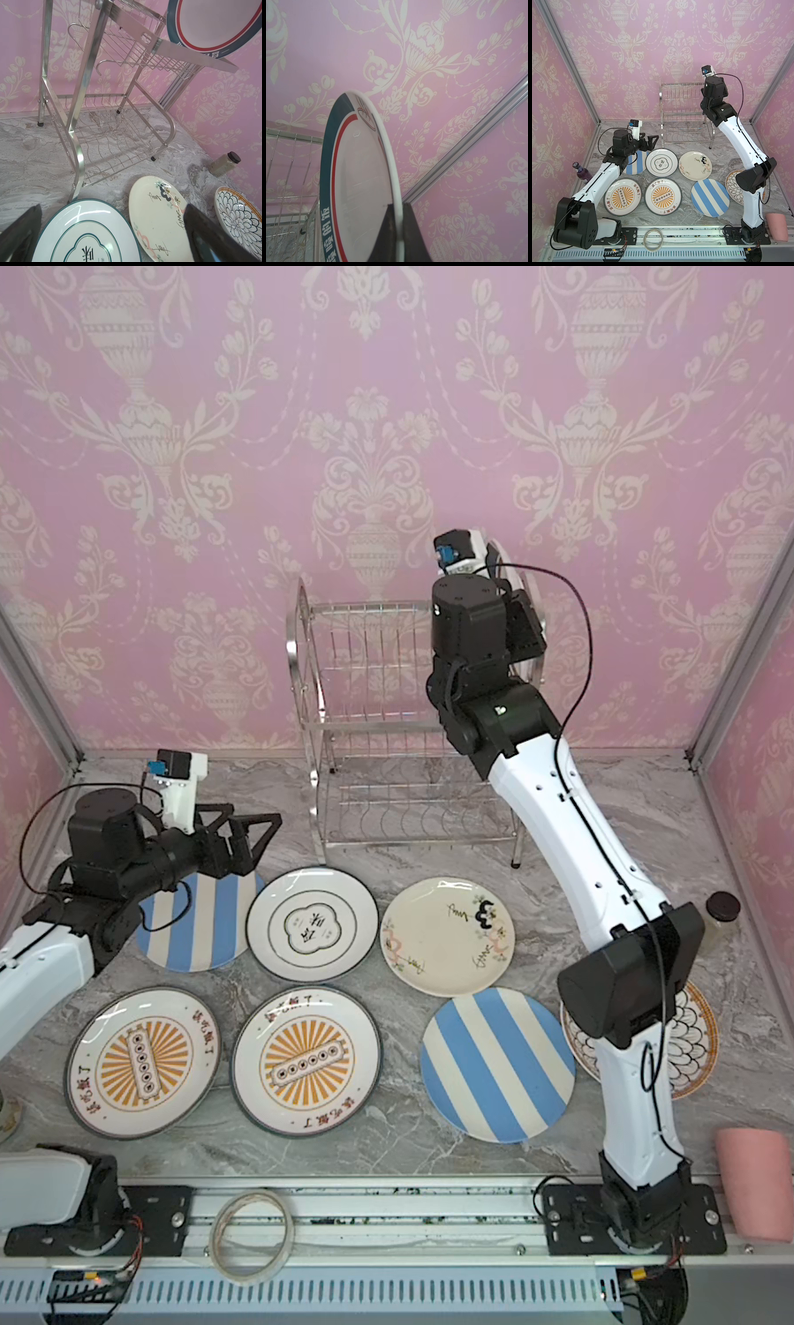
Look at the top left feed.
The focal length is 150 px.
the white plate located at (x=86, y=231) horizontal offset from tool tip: Left: 5.1 centimeters
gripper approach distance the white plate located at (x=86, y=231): 11.6 centimeters
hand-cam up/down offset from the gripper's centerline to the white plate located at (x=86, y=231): Down: 21.7 centimeters
